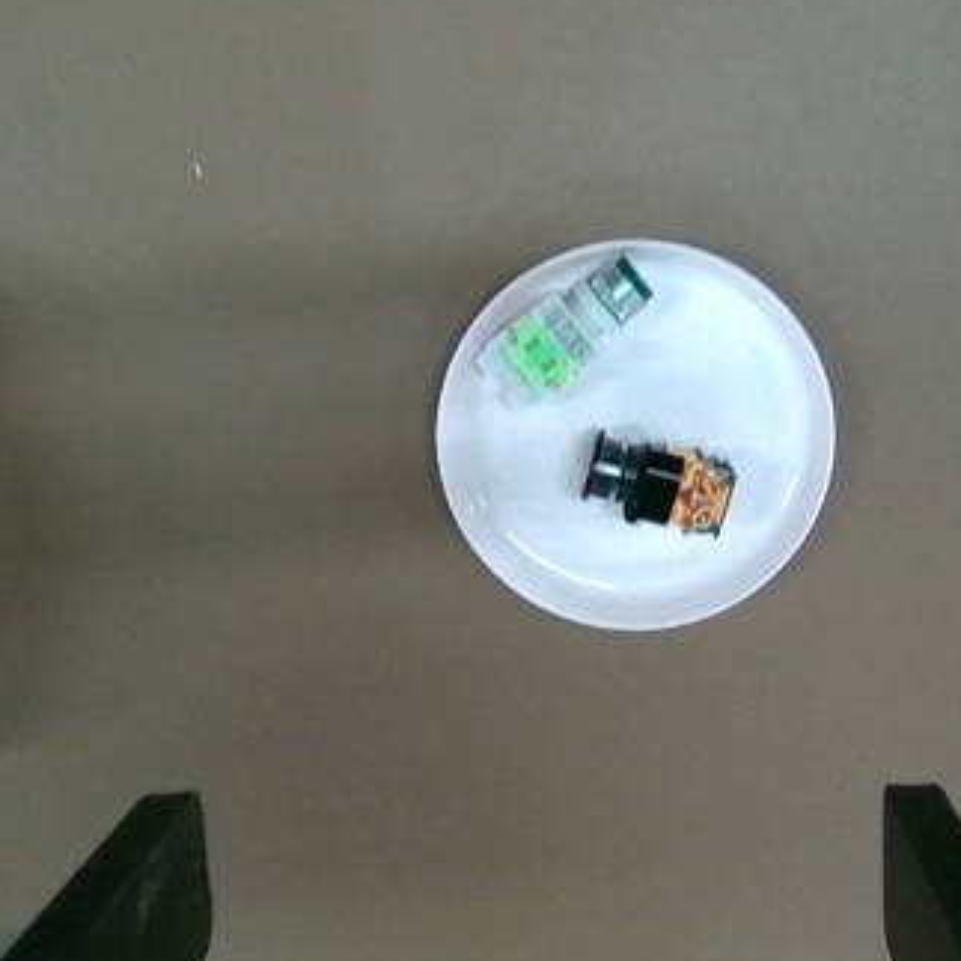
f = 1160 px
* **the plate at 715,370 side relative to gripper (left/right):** right
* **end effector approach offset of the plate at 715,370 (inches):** 15.2
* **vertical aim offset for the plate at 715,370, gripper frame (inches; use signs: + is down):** -1.0
